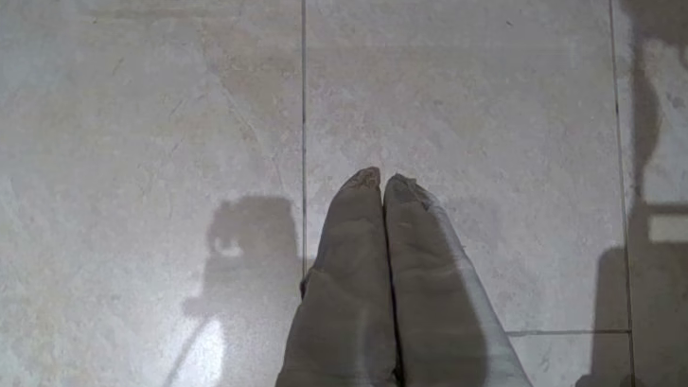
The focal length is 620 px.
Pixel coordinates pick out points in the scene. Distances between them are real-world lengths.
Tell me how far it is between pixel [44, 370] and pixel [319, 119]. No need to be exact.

About 380 mm.

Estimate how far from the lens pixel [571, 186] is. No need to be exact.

656 mm from the camera.

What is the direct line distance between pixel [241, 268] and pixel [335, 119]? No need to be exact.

The distance is about 183 mm.

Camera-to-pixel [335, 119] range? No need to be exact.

That's 659 mm.

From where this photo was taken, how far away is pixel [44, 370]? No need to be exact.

Its depth is about 608 mm.

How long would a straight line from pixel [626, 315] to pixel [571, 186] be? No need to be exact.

About 143 mm apart.

